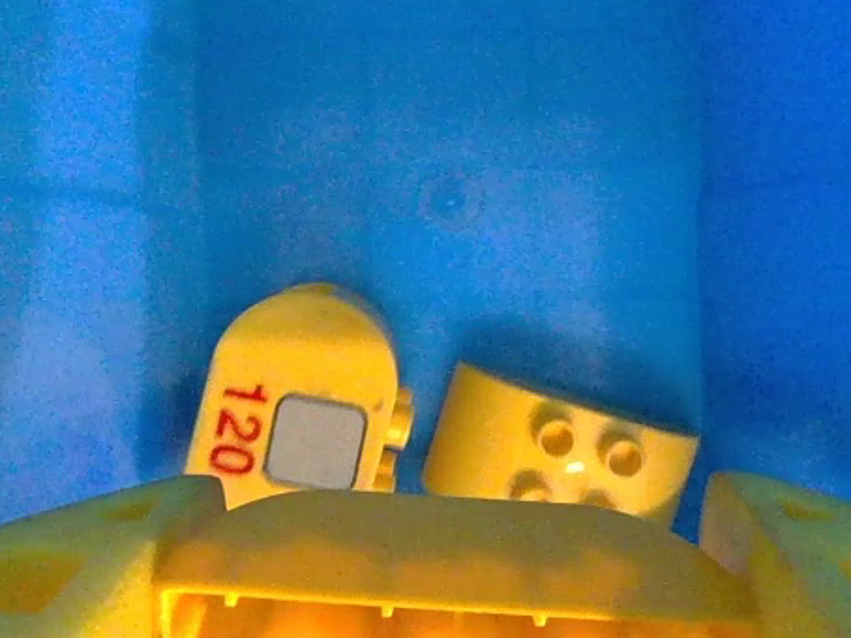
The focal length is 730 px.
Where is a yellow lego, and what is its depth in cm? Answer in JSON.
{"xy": [508, 440], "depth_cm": 16.5}
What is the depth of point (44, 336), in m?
0.113
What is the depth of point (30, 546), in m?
0.071
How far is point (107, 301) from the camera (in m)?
0.134
